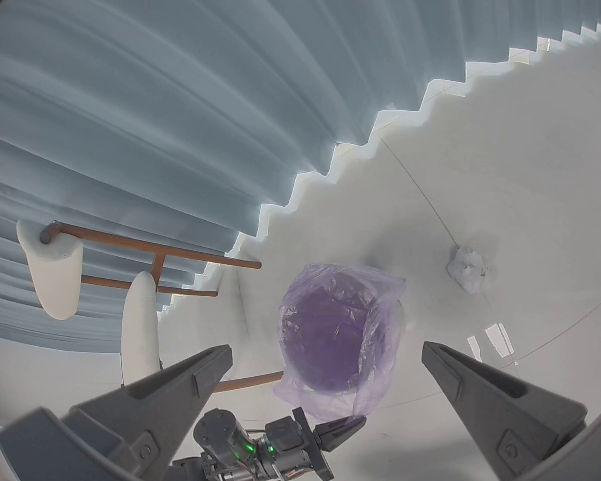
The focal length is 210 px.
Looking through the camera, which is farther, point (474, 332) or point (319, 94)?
point (319, 94)

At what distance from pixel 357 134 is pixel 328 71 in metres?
0.231

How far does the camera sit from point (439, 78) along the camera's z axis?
492 millimetres

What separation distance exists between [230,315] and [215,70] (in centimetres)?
89.1

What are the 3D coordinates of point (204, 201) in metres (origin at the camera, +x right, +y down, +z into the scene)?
(-0.339, -0.136, 0.702)

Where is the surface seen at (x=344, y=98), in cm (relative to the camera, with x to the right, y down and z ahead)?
(10.8, -38.3, 48.6)

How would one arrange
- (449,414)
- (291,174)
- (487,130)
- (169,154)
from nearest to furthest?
(449,414)
(487,130)
(169,154)
(291,174)

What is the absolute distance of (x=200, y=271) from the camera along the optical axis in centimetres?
106.2

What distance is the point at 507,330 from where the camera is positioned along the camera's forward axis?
0.298 metres

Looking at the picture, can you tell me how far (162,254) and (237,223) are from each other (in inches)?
12.61

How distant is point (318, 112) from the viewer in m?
0.578

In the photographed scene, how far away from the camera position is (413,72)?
43.0 centimetres

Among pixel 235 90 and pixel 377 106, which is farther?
pixel 377 106

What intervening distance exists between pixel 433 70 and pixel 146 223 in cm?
112.6

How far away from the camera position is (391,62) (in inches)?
16.54

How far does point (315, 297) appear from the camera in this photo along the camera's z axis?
38.6 cm

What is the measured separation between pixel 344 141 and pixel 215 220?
53.8 centimetres

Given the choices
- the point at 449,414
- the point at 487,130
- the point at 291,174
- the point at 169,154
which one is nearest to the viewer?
the point at 449,414

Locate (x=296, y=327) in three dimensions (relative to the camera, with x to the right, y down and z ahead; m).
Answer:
(-0.010, 0.175, 0.400)

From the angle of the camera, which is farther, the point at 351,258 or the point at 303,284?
the point at 351,258

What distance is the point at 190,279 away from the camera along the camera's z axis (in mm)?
1109

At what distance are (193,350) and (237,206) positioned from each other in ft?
2.919

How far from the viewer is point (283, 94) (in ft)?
1.659
